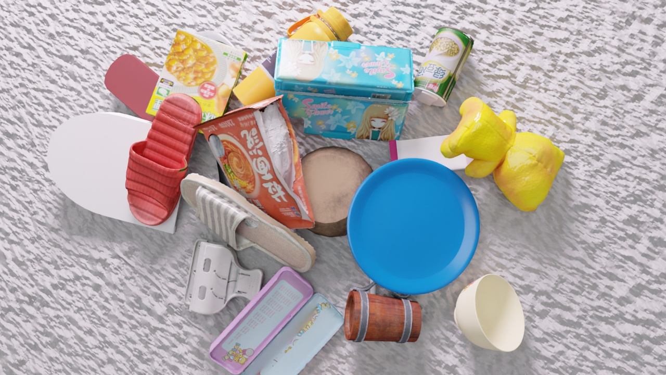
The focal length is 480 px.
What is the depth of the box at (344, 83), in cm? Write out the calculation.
Opposite edges: (274, 87), (414, 87)
Physical span across the view ≈ 23.3 cm
Apparent span = 414 - 274 = 140 px
Distance from the camera = focal length · physical span / apparent span = 480 · 23.3 / 140 = 79.9 cm
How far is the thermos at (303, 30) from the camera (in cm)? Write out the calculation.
Opposite edges: (237, 98), (342, 15)
Physical span across the view ≈ 24.1 cm
Apparent span = √((342 - 237)² + (98 - 15)²) = 134 px
Distance from the camera = focal length · physical span / apparent span = 480 · 24.1 / 134 = 86.3 cm
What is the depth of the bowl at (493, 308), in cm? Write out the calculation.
Opposite edges: (490, 273), (490, 350)
Physical span across the view ≈ 12.2 cm
Apparent span = 350 - 273 = 77 px
Distance from the camera = focal length · physical span / apparent span = 480 · 12.2 / 77 = 76.1 cm
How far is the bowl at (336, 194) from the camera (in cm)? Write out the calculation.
Opposite edges: (335, 146), (335, 236)
Physical span across the view ≈ 15.7 cm
Apparent span = 236 - 146 = 90 px
Distance from the camera = focal length · physical span / apparent span = 480 · 15.7 / 90 = 83.7 cm
